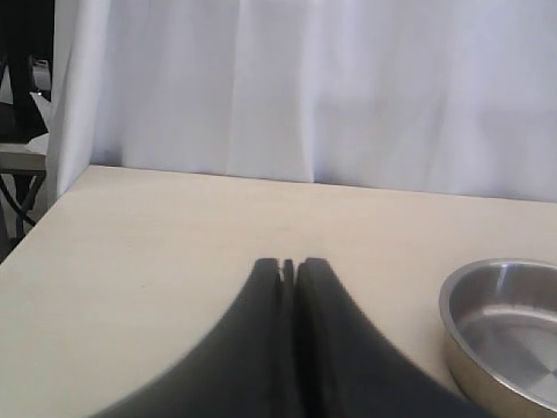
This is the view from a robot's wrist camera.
1. depth from camera for point [449, 19]
A rough figure will do.
607 mm
2. Using depth, how far is the steel bowl at [477, 358] from point [430, 391]? A rough figure will do.
318 mm
3. the steel bowl at [477, 358] or point [247, 72] nearer to camera
the steel bowl at [477, 358]
4. Is point [171, 244] at less than 200 mm from the camera? True or false?
false
5. what depth is point [347, 144] at
A rough figure will do.
691 mm
